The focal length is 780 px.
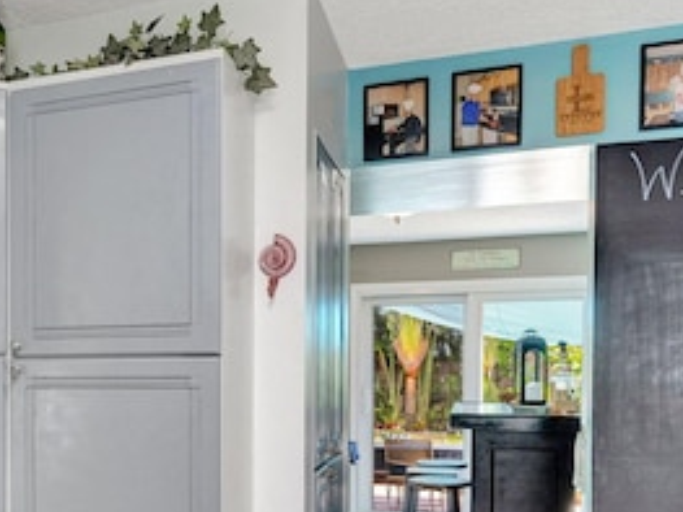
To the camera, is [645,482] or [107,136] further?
[645,482]

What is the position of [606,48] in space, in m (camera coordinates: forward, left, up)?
(3.25, -0.90, 0.73)

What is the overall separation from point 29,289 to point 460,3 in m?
1.72

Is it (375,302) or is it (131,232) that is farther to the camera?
(375,302)

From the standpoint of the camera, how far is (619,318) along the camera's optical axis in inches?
123

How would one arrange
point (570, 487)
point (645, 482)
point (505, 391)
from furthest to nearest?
point (505, 391)
point (570, 487)
point (645, 482)

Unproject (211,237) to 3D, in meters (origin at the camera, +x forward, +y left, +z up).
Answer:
(2.16, 0.36, 0.05)

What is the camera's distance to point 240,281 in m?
2.34

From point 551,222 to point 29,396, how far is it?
4.83m

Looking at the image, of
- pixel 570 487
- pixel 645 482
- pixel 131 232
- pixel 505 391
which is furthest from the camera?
pixel 505 391

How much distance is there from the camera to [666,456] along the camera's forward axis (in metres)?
3.06

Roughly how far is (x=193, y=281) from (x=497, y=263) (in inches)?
195

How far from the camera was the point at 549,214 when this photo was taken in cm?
617

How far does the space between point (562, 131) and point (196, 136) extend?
1.58 meters

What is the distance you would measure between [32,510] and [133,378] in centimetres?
53

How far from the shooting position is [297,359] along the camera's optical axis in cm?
247

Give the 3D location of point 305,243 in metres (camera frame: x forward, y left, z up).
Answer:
(2.52, 0.13, 0.04)

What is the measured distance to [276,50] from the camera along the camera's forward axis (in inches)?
101

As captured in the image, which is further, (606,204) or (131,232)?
(606,204)

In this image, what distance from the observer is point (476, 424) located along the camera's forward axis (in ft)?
15.3

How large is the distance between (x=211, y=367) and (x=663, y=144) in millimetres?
1902

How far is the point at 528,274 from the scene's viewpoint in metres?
6.83

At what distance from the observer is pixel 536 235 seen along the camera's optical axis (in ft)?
22.4
